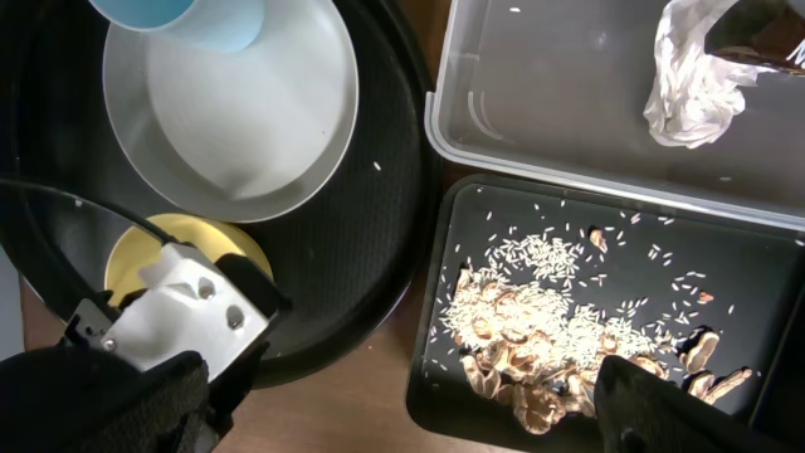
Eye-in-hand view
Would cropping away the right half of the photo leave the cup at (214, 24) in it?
yes

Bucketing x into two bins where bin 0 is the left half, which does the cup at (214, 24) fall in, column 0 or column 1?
column 0

